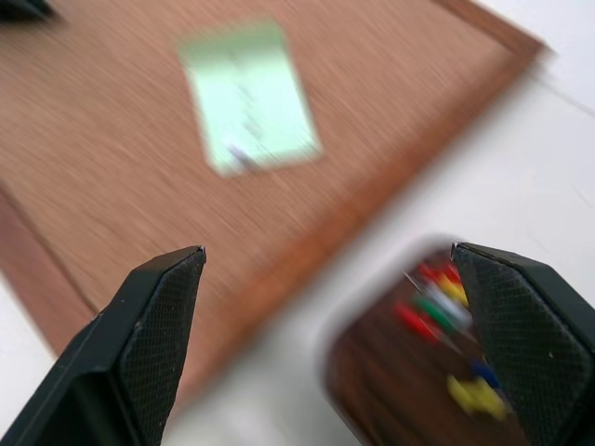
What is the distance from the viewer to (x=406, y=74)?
20.1cm

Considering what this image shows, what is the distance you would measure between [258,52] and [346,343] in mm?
157

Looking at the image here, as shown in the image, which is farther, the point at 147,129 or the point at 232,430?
the point at 147,129

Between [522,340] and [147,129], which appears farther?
[147,129]

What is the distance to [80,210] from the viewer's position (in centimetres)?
15.3

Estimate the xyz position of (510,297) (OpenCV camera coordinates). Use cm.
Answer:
(4.6, 1.6, 7.6)

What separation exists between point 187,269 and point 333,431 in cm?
8.7

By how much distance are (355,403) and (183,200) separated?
4.18 inches

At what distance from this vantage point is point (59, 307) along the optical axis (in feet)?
0.444

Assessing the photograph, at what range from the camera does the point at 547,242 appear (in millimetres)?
173

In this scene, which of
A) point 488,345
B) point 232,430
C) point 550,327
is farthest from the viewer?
point 232,430

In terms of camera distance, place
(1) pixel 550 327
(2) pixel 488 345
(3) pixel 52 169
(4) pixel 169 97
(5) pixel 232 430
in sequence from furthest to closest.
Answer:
1. (4) pixel 169 97
2. (3) pixel 52 169
3. (5) pixel 232 430
4. (2) pixel 488 345
5. (1) pixel 550 327

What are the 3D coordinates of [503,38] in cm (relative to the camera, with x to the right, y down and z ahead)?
(12.7, -11.2, 21.8)

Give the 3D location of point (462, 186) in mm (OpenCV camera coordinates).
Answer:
(85, -18, 181)

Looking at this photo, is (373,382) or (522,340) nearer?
(522,340)

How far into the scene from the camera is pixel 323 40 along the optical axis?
0.209 meters

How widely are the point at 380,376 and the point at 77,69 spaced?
0.675ft

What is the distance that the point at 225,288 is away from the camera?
0.464 feet

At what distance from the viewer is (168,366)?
0.245ft

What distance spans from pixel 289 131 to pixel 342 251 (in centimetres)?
6.5

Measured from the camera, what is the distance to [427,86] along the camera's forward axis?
19.8 cm

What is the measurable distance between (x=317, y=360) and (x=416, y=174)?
0.095m

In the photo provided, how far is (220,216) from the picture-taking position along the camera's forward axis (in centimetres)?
15.6
